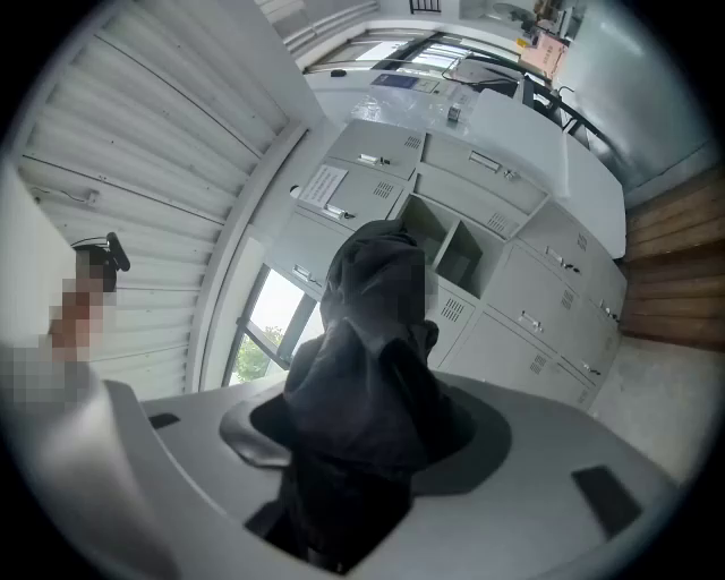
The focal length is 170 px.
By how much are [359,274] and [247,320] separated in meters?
2.054

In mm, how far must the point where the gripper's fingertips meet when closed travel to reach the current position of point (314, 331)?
1446

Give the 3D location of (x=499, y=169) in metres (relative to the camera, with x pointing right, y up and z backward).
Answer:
(0.394, 0.340, -0.354)

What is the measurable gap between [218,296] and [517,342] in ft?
7.291

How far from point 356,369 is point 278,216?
5.154ft

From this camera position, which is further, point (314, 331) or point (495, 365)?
point (314, 331)

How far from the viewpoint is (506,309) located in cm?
50.8

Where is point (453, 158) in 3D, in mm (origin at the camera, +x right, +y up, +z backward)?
(281, 398, -414)

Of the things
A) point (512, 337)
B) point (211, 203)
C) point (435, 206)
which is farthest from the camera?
point (211, 203)

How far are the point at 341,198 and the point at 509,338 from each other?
2.819 ft

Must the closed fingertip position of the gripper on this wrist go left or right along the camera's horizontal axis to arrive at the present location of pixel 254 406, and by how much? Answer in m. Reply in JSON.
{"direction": "left", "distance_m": 0.040}

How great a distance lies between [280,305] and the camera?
158.6cm

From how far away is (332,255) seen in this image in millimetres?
681

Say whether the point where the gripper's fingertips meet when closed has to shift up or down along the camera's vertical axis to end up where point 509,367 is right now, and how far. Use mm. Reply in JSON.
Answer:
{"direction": "down", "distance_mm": 250}

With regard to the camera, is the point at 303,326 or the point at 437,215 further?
the point at 303,326

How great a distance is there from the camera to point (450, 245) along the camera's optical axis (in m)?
0.908

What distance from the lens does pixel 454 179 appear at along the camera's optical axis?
0.463 m

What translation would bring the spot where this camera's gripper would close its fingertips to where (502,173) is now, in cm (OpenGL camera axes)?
(41.5, 38.3, -25.1)

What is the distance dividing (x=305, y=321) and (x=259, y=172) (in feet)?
4.693

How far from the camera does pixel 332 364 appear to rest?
0.074m

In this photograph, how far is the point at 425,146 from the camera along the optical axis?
0.431 metres

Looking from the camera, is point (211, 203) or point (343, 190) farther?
point (211, 203)

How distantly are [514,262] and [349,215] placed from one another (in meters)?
0.655

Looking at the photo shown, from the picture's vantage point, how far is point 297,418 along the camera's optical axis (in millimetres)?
63

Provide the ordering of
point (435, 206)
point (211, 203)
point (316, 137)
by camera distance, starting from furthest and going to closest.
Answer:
point (316, 137) > point (211, 203) > point (435, 206)

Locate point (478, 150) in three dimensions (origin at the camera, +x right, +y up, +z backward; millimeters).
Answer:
(325, 383, -344)

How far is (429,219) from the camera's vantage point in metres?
0.769
